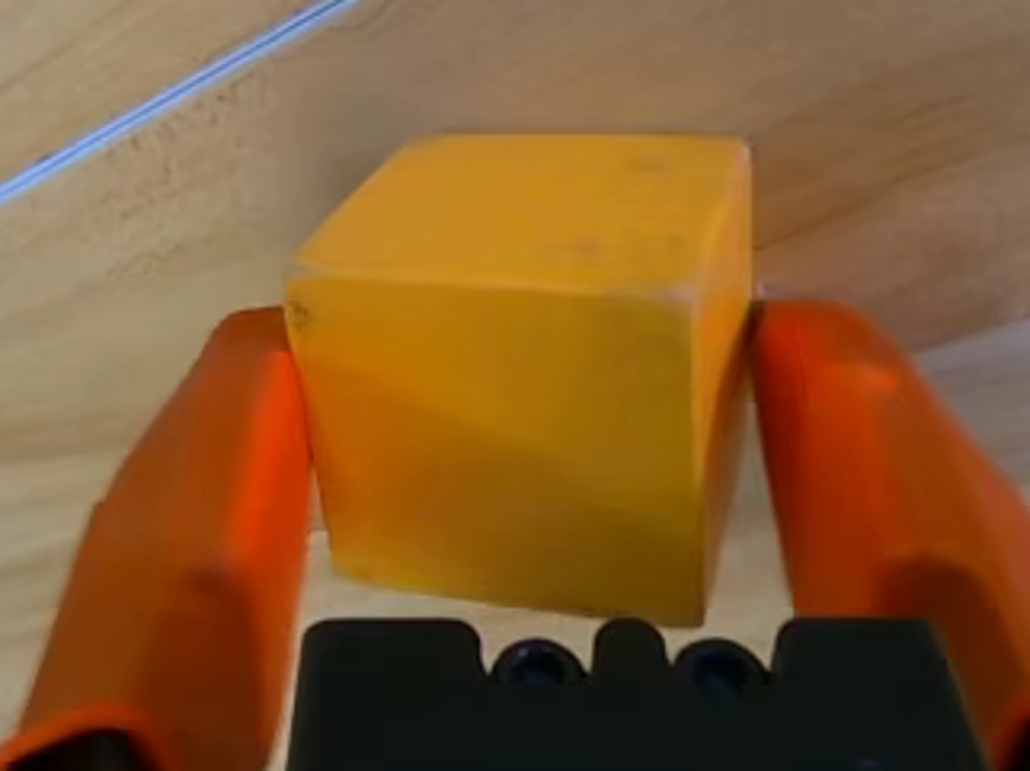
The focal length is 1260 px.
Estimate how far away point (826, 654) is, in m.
0.08
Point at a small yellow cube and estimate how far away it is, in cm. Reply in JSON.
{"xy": [532, 363], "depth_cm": 11.6}
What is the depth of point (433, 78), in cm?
14.7
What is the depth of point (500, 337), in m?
0.12
